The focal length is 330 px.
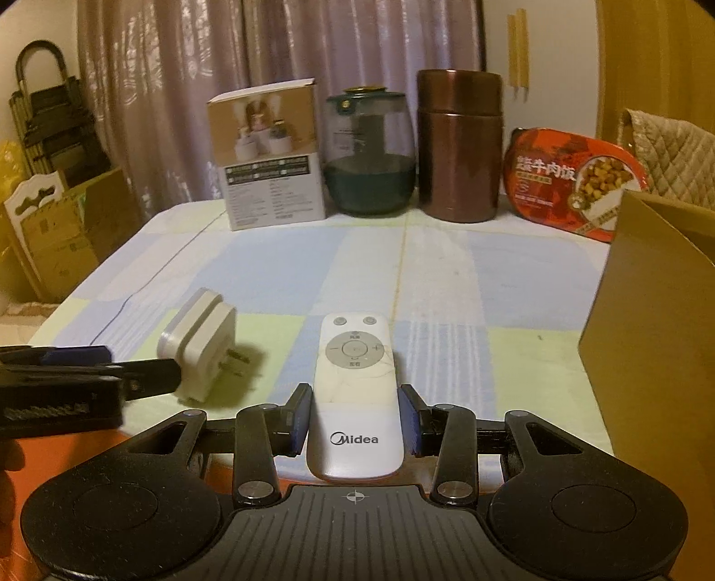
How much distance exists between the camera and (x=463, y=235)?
15.11 inches

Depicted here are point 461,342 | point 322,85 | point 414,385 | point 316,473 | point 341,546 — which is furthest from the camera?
point 322,85

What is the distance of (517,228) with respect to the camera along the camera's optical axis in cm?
39.7

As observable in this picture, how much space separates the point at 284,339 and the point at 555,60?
722 mm

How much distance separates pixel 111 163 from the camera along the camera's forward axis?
137.5cm

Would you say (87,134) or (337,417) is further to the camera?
(87,134)

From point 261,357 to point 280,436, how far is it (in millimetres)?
163

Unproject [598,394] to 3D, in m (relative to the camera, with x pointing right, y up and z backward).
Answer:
(0.163, -0.067, -0.181)

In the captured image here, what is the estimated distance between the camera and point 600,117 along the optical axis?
0.390 metres

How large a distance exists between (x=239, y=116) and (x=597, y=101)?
1.761ft

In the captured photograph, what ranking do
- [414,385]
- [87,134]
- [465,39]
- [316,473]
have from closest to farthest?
1. [316,473]
2. [414,385]
3. [465,39]
4. [87,134]

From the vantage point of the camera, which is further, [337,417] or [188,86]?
[188,86]

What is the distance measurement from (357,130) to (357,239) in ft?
0.443

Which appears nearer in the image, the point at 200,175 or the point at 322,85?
the point at 322,85

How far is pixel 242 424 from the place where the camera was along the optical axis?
8.2 centimetres

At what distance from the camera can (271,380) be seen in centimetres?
22.5

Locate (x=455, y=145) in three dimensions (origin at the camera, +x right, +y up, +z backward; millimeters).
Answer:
(117, 175, -371)

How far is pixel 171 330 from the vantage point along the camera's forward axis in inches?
7.15

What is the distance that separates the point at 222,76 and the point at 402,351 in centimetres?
141.2

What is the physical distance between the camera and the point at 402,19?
36.64 inches

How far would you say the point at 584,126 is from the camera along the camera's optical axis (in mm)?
446

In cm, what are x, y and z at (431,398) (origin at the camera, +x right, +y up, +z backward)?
(4.7, -6.7, -20.4)

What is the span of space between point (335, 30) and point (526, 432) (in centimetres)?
138.7
